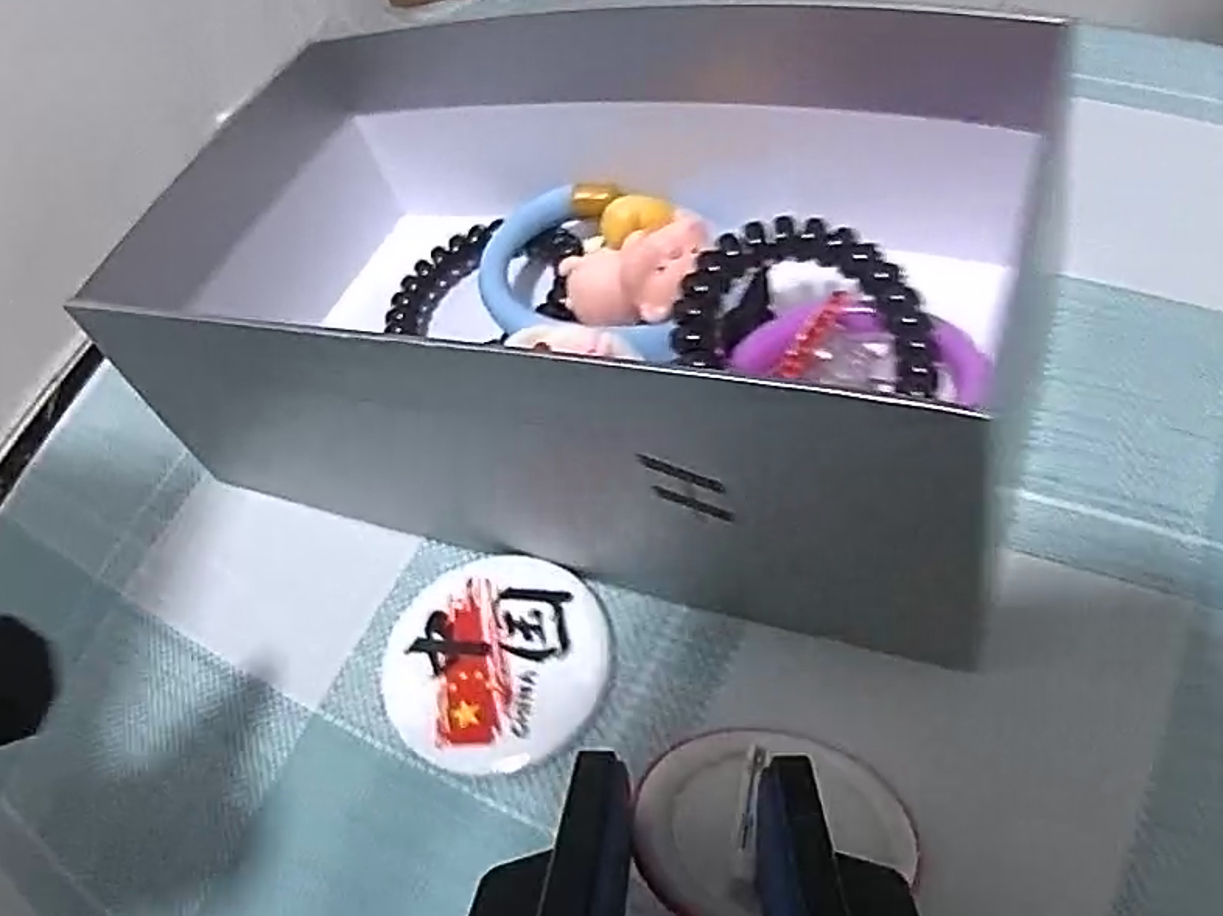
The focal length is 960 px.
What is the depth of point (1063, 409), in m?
0.172
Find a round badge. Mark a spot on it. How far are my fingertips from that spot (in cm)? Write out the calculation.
Where the fingertips would meet: pixel (704, 800), depth ~ 12.9 cm
Round badge: pixel (494, 675), depth ~ 16.0 cm
Forward = object depth - fingertip depth = 16.0 - 12.9 = 3.1 cm
Right of the fingertips ~ -3.6 cm
Down from the fingertips ~ -1.3 cm
Straight-line distance = sqrt(forward**2 + right**2 + down**2) = sqrt(3.1**2 + (-3.6)**2 + (-1.3)**2) = 4.9 cm
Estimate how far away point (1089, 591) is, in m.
0.151
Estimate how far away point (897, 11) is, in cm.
15.3
